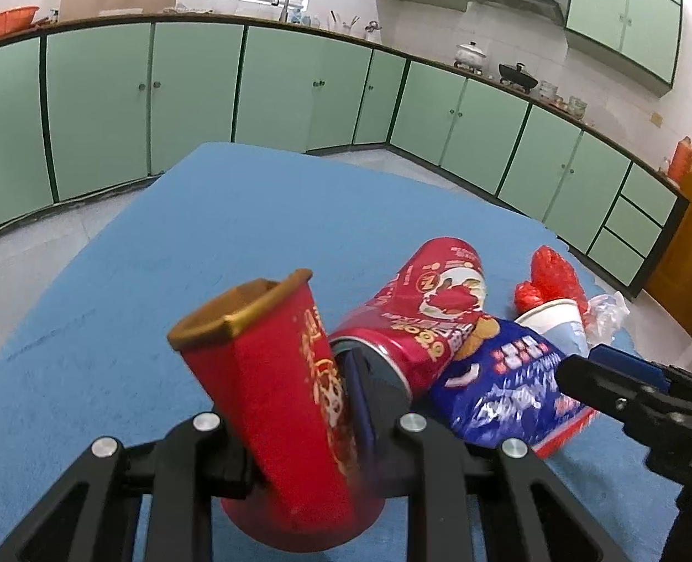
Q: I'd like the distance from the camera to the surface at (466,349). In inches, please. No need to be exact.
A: 7 in
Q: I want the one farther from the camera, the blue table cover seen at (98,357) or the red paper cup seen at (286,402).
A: the blue table cover
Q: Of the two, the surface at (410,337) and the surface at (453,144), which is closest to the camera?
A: the surface at (410,337)
